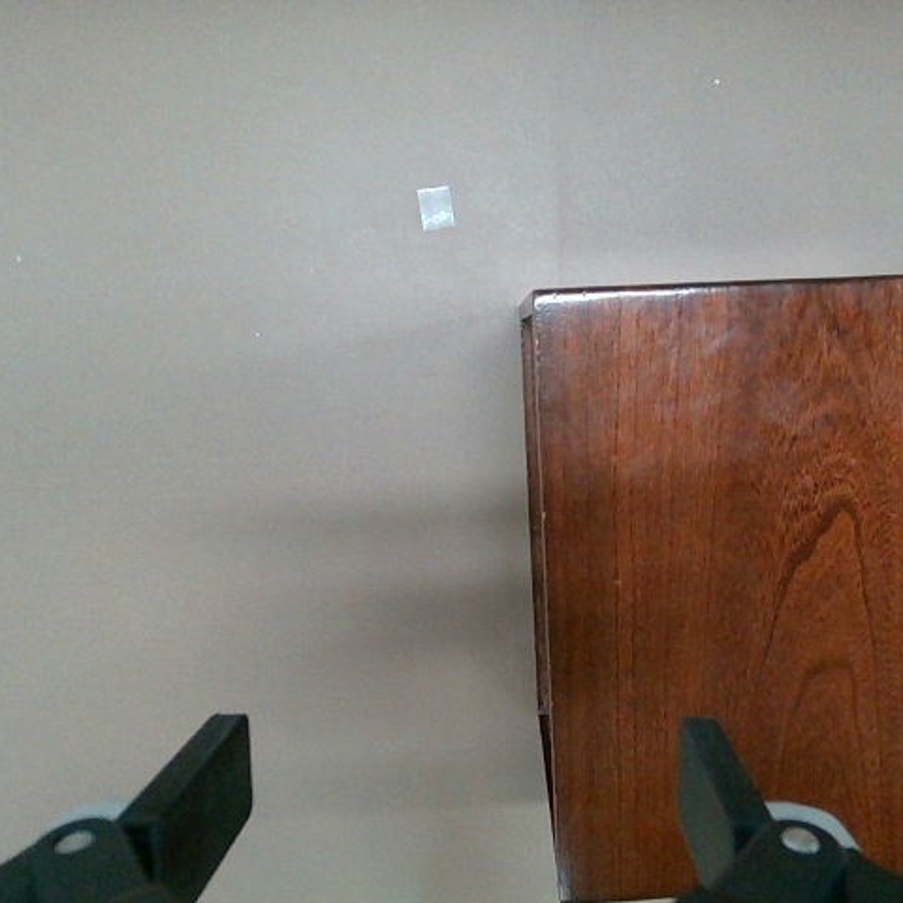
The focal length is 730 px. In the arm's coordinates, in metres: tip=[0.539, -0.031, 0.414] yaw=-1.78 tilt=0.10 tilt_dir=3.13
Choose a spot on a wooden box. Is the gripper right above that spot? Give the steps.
Wooden box: pixel (776, 469)
Going straight down, the gripper lands at: (487, 438)
Offset right in the picture ≈ 0.150 m
Offset up in the picture ≈ 0.014 m (measured parallel to the ground, though from here the point appears below the landing spot)
Picture right, in the arm's axes = (cos(yaw), sin(yaw)) = (cos(-1.78), sin(-1.78)) = (-0.208, -0.978)
Picture up, in the arm's axes = (-sin(yaw), cos(yaw)) = (0.978, -0.208)
Move = offset right × picture right + offset up × picture up = 0.150 × (-0.208, -0.978) + 0.014 × (0.978, -0.208) = (-0.018, -0.150) m
New position = tip + move = (0.539, -0.031) + (-0.018, -0.150) = (0.521, -0.181) m
Length of the move = √((-0.018)² + (-0.150)²) = 0.151 m
Lined up (within 0.02 m)? 0.151 ≥ 0.02, so no
